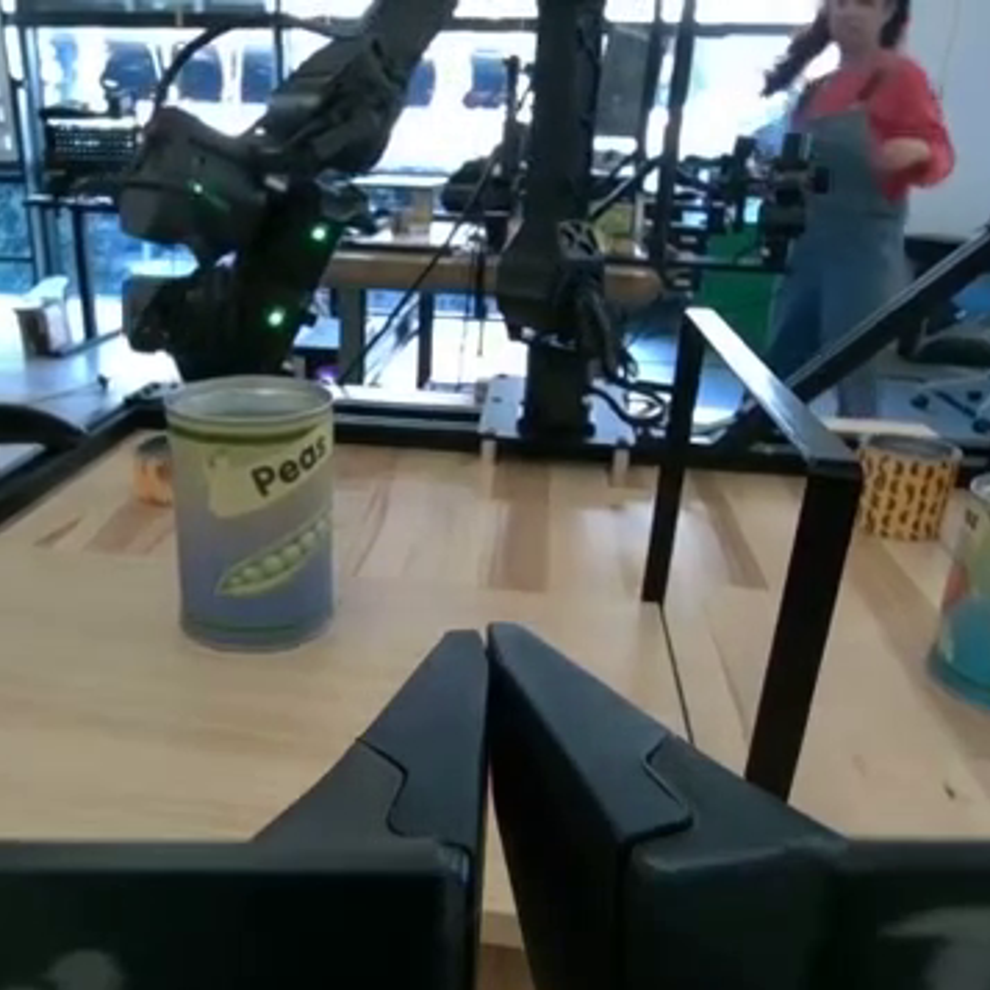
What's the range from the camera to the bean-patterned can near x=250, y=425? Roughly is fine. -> 13 inches.
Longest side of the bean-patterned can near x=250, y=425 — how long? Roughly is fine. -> 4 inches.
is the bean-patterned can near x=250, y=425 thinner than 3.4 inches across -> Yes.
